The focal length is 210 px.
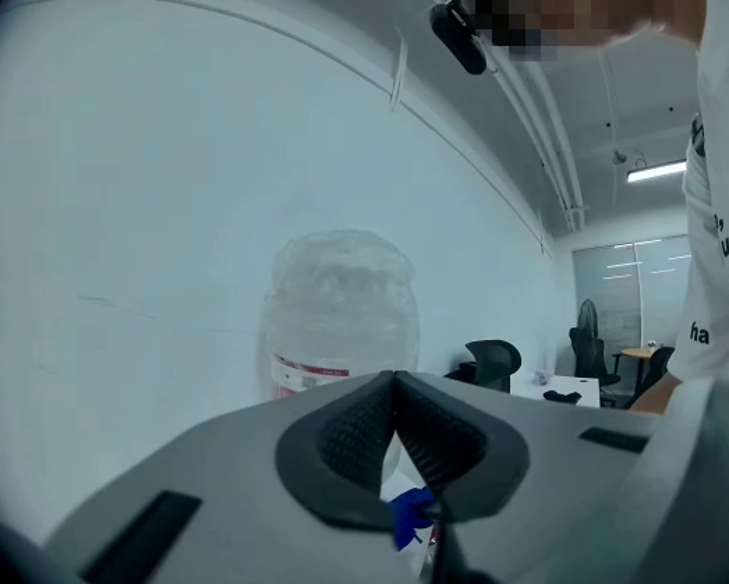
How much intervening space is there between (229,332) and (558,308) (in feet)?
13.742

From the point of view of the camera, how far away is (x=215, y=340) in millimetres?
369

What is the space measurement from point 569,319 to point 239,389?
14.553ft

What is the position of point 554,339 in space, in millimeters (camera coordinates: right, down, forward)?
(2727, 773, 2354)

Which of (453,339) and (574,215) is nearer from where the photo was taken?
(453,339)

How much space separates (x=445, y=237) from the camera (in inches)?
31.45

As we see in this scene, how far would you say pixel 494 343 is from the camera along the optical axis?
79.1cm

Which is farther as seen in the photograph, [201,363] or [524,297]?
[524,297]

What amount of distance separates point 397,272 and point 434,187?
670 mm

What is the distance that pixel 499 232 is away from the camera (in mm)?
1177

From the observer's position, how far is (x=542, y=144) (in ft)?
3.726

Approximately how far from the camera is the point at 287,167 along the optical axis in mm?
452

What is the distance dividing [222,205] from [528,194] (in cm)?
279.0

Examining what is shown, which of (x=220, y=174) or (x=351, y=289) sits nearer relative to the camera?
(x=351, y=289)

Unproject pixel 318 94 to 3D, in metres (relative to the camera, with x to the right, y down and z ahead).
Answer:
(-0.161, -0.600, 0.484)

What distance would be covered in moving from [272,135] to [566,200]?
125.49 inches

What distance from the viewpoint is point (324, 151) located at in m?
0.505

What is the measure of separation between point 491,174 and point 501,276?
724 mm

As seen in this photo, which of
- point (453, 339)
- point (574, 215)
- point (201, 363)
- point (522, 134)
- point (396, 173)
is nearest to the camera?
point (201, 363)

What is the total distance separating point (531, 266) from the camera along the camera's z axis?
1646 mm

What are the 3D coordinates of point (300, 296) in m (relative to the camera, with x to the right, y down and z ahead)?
(-0.083, 0.006, 0.271)

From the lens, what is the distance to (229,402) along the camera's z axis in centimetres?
37.2

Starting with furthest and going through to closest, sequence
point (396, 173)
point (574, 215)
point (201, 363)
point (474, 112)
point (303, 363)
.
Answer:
1. point (574, 215)
2. point (474, 112)
3. point (396, 173)
4. point (201, 363)
5. point (303, 363)
